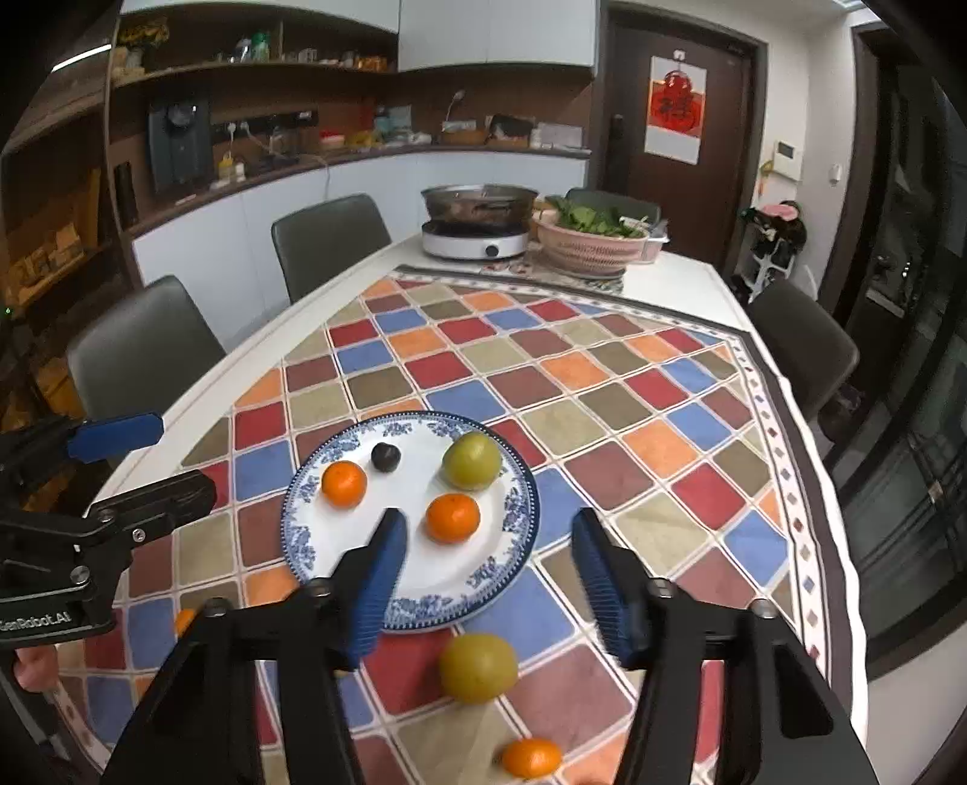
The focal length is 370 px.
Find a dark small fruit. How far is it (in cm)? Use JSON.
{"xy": [384, 456], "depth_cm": 32.1}
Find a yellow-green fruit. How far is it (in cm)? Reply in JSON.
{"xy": [478, 663], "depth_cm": 17.5}
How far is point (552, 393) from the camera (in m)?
0.426
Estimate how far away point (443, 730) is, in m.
0.173
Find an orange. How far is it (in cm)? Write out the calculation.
Pixel: (451, 513)
Opposite edges: (426, 518), (479, 518)
Span in pixels = 479 − 426 = 53 px
Physical span ≈ 4.0 cm
Distance from the camera = focal length × physical span ÷ span in pixels = 370 × 4.0 ÷ 53 = 27.9 cm
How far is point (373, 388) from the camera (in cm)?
42.7
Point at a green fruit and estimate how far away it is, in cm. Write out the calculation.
Pixel: (471, 462)
Opposite edges: (451, 484), (493, 441)
Span in pixels = √((493 − 451)² + (484 − 441)²) = 60 px
Physical span ≈ 4.9 cm
Distance from the camera = focal length × physical span ÷ span in pixels = 370 × 4.9 ÷ 60 = 30.2 cm
